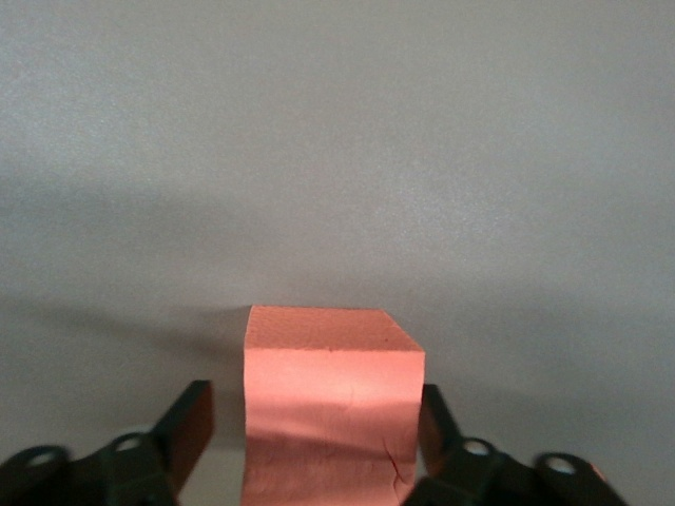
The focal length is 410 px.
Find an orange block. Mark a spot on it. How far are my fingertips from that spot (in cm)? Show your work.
Where the fingertips would meet: pixel (315, 412), depth ≈ 16.4 cm
Orange block: pixel (333, 376), depth ≈ 12.4 cm
Forward = object depth − fingertip depth = 12.4 − 16.4 = -4.0 cm
Right of the fingertips ≈ 0.8 cm
Down from the fingertips ≈ -2.6 cm
Distance = √(forward² + right² + down²) = √((-4.0)² + 0.8² + (-2.6)²) = 4.8 cm
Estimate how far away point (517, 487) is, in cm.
10.1
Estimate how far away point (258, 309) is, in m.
0.170
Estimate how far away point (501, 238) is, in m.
0.190
